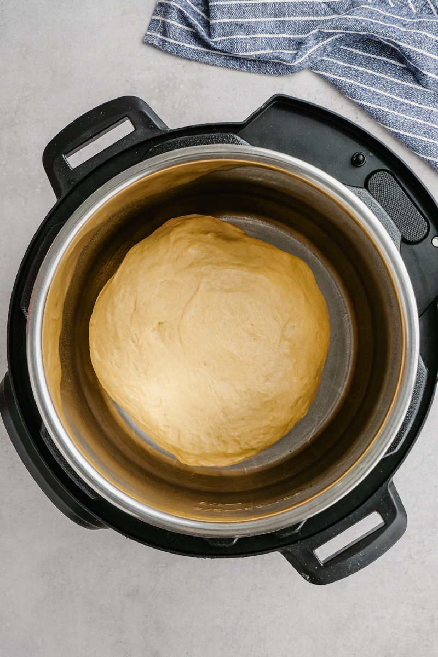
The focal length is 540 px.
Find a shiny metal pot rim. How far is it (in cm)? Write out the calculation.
Location: (371, 234)
Endpoints: (48, 426), (400, 260)
Size in pixels = √((400 − 48)² + (426 − 260)²) = 389 px
True size ≈ 22.4 cm
Depth = focal length × true size / size in pixels = 540 × 22.4 / 389 = 31.1 cm
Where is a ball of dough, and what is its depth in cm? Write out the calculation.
Location: (209, 339)
Endpoints: (158, 229), (263, 447)
Size in pixels = √((263 − 158)² + (447 − 229)²) = 242 px
True size ≈ 16.2 cm
Depth = focal length × true size / size in pixels = 540 × 16.2 / 242 = 36.1 cm
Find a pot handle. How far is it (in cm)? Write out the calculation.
Location: (92, 132)
Endpoints: (46, 172), (149, 108)
Size in pixels = √((149 − 46)² + (172 − 108)²) = 121 px
True size ≈ 7.5 cm
Depth = focal length × true size / size in pixels = 540 × 7.5 / 121 = 33.5 cm
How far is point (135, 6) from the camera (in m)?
0.438
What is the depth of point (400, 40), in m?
0.406
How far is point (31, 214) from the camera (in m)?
0.443
